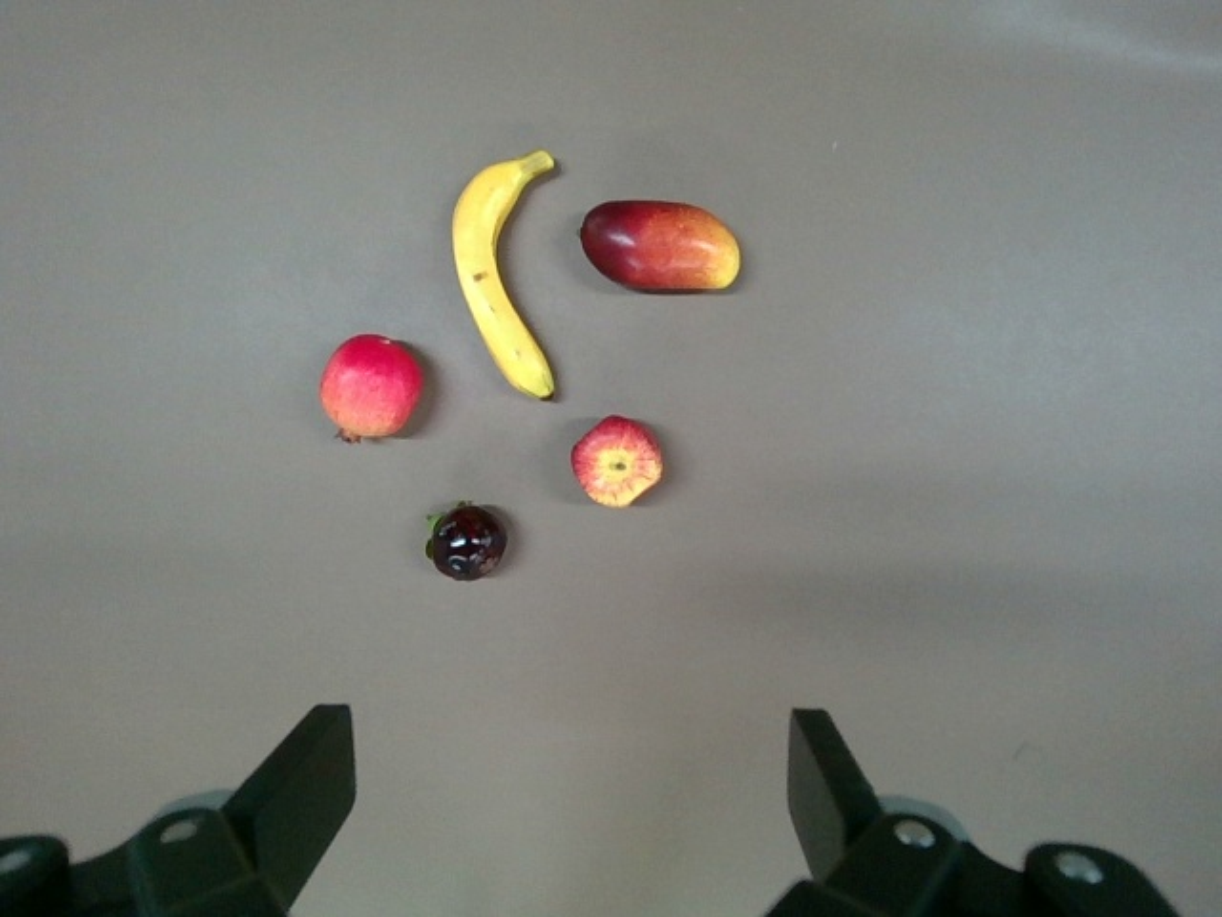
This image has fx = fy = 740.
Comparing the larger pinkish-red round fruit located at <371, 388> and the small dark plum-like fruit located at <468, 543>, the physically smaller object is the small dark plum-like fruit.
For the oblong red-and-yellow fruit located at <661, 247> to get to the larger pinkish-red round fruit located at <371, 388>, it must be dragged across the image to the left.
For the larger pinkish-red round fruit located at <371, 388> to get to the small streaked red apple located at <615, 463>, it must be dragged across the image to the right.
